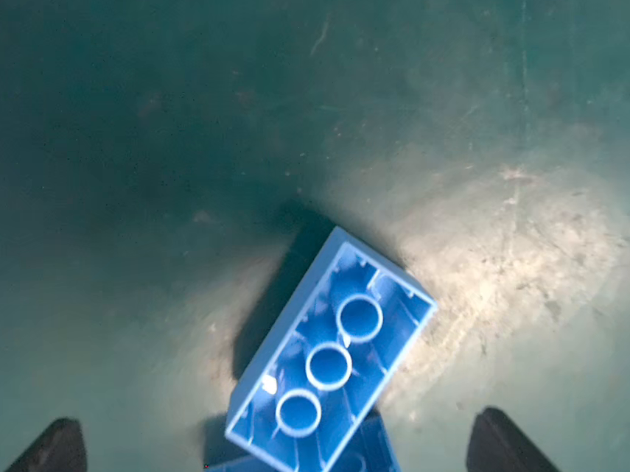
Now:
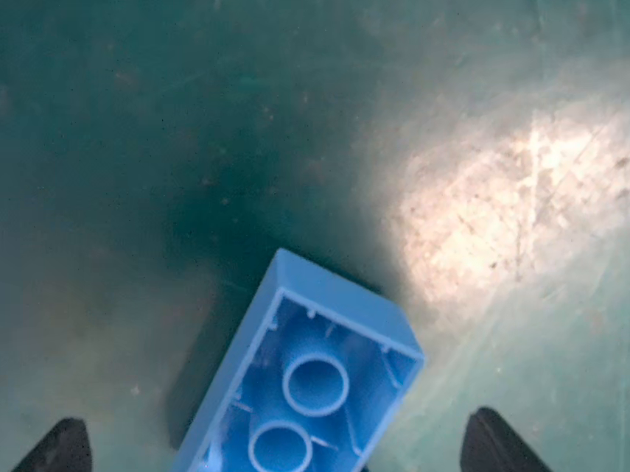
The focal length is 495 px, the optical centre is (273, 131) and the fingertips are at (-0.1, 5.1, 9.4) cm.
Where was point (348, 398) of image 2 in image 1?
[381, 331]
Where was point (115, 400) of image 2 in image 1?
[197, 336]
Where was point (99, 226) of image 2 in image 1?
[208, 197]
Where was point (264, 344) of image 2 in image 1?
[327, 284]
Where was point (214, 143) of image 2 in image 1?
[297, 147]
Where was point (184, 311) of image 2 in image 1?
[258, 270]
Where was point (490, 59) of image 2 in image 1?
[490, 112]
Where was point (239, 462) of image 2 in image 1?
[297, 373]
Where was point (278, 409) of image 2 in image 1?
[330, 336]
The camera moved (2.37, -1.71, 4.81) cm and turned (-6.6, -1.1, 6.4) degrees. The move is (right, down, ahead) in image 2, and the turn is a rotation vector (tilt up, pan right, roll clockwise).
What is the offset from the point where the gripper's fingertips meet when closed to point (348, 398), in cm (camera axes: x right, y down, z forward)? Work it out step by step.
In image 1: (381, 331)
Lens distortion: small
Corrected for the turn = (381, 331) rotated by (6.6, 1.1, -6.4) degrees = (405, 255)
Shift in y = 255 - 398 = -143 px
Pixels from centre = 255 - 131 = 124 px
Depth = (focal length * move down - pixels from centre * move ahead) / shift = (495 * (-1.71) - 124 * 4.81) / (-143) = (-846.45 - 596.44) / (-143) = -1442.89 / (-143) = 10.1 cm
Right of the camera ~ 1.5 cm
Down from the camera ~ 5.1 cm
Offset = (right, down, depth) - fingertips = (1.5, 5.1, 10.1) - (-0.1, 5.1, 9.4) = (1.6, 0.0, 0.7) cm
If I closed now, would that point be between the fingertips? maybe
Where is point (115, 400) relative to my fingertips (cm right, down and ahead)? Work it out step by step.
In image 1: (197, 336)
Lens distortion: small
Corrected for the turn = (197, 336) rotated by (6.6, 1.1, -6.4) degrees = (229, 278)
Shift in y = 278 - 400 = -122 px
Pixels from centre = 278 - 131 = 147 px
Depth = (focal length * move down - pixels from centre * move ahead) / shift = (495 * (-1.71) - 147 * 4.81) / (-122) = (-846.45 - 707.07) / (-122) = -1553.52 / (-122) = 12.7 cm
Right of the camera ~ -4.0 cm
Down from the camera ~ 6.4 cm
Offset = (right, down, depth) - fingertips = (-4.0, 6.4, 12.7) - (-0.1, 5.1, 9.4) = (-3.9, 1.3, 3.3) cm
If I closed now, would that point be between the fingertips? no
